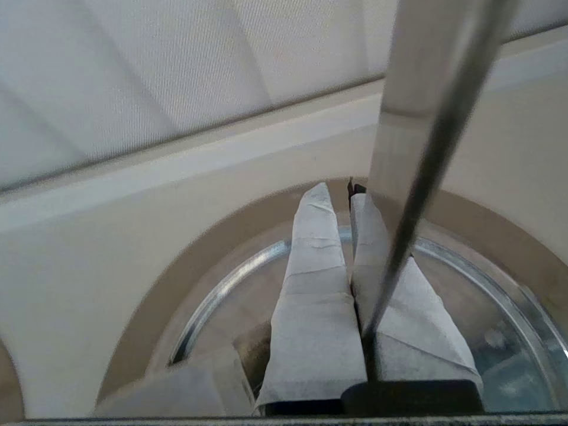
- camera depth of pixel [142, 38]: 24.1 centimetres
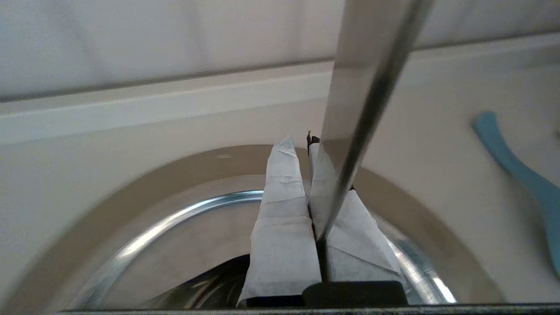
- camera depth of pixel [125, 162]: 20.9 centimetres
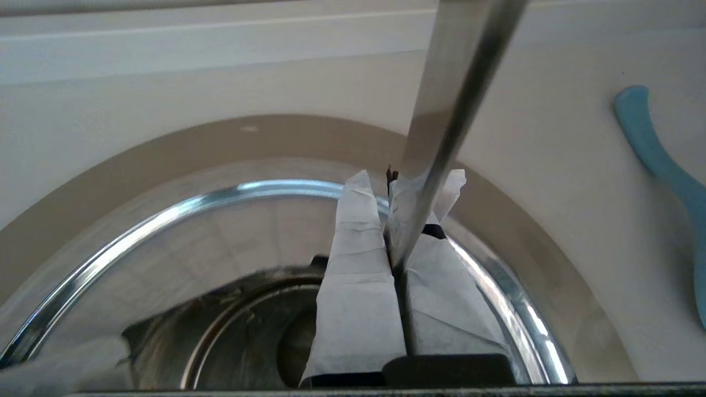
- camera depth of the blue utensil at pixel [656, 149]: 20.4 centimetres
